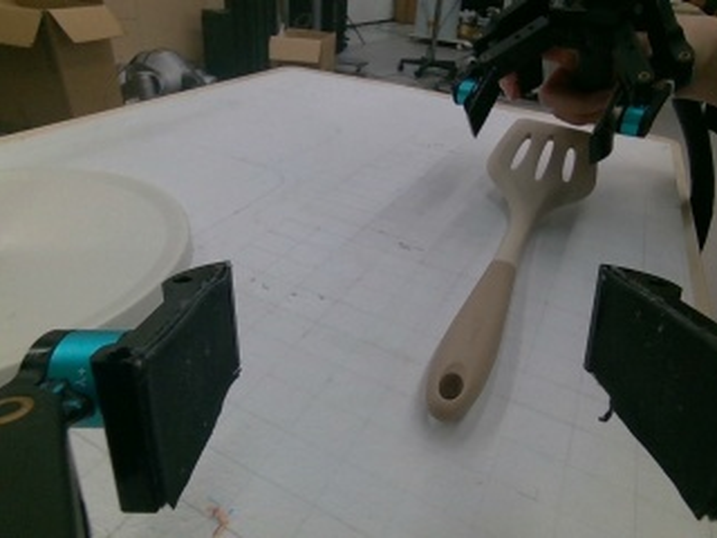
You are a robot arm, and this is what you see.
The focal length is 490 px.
### Estimate the real-world distance between point <617, 438> and point <657, 72>. (Unit: inches)
about 8.6 in

### How far off is point <352, 478> from whoever took this picture in inches?
about 6.4 in

### Along the viewing direction, how far away is point <274, 476> in inches?
about 6.4 in

